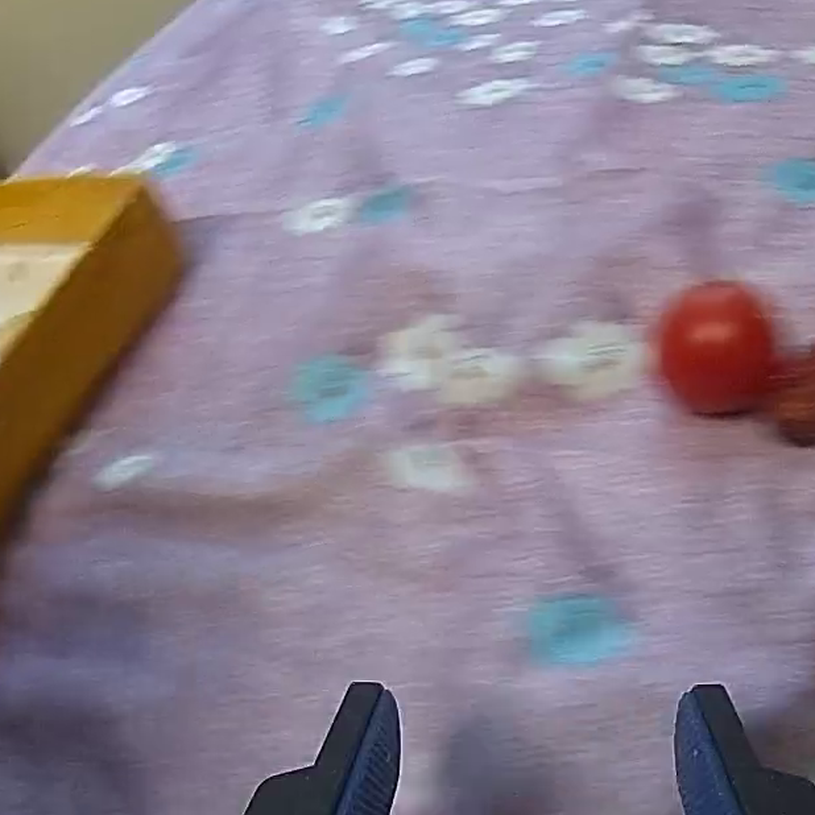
How wide does the hand have to open to take the tomato at pixel (714,331)?
It measures about 1.0 inches.
Depth of the tomato at pixel (714,331) from the viewer?
6.5 inches from the camera.
What distance separates the yellow box from the camera?
Depth: 9.9 inches.
Tell me how far it is between the tomato at pixel (714,331) and the yellow box at pixel (112,290).
I'd say 8.1 inches.
